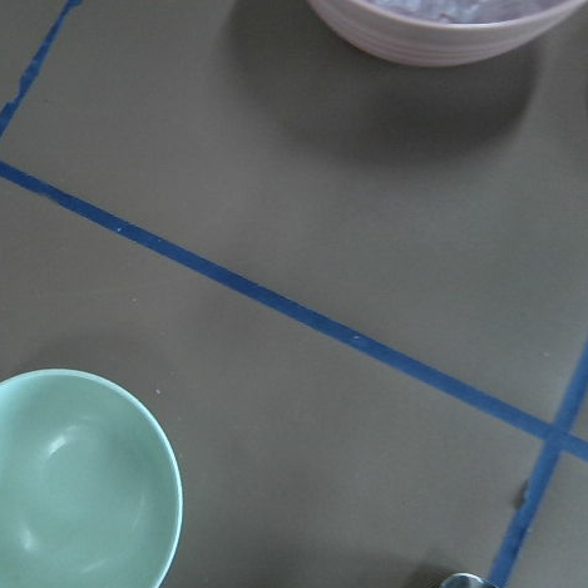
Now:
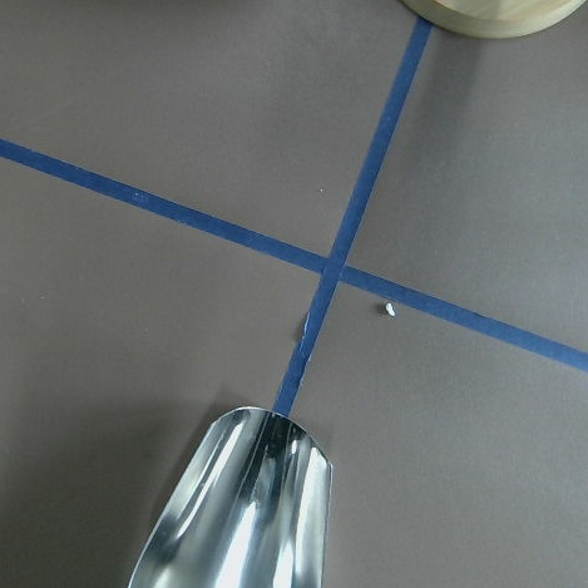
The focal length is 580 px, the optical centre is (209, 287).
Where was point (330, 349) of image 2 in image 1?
[551, 521]
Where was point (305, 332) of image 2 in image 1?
[525, 500]
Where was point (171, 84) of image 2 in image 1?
[397, 236]
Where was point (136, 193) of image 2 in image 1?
[355, 336]
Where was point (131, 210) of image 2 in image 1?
[349, 352]
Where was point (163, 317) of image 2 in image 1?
[376, 465]
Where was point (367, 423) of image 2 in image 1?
out of view
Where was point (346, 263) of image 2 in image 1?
[570, 433]
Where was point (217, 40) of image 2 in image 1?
[444, 199]
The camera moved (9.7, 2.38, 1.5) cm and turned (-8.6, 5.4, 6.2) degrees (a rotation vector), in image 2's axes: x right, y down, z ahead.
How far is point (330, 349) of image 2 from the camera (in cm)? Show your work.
Match in image 1: (551, 521)
Lens distortion: small
Without the rotation = (551, 521) rotated by (8.6, -5.4, -6.2) degrees = (485, 385)
Disparity in x = 485 - 330 = 155 px
Pixels from centre = 485 - 209 = 276 px
Depth = (focal length * move right - pixels from centre * move ahead) / disparity = (580 * 9.7 - 276 * 1.5) / 155 = (5626 - 414) / 155 = 5212 / 155 = 33.6 cm
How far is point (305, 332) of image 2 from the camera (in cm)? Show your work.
Match in image 1: (525, 500)
Lens distortion: small
Without the rotation = (525, 500) rotated by (8.6, -5.4, -6.2) degrees = (462, 369)
Disparity in x = 462 - 305 = 157 px
Pixels from centre = 462 - 209 = 253 px
Depth = (focal length * move right - pixels from centre * move ahead) / disparity = (580 * 9.7 - 253 * 1.5) / 157 = (5626 - 379.5) / 157 = 5246.5 / 157 = 33.4 cm
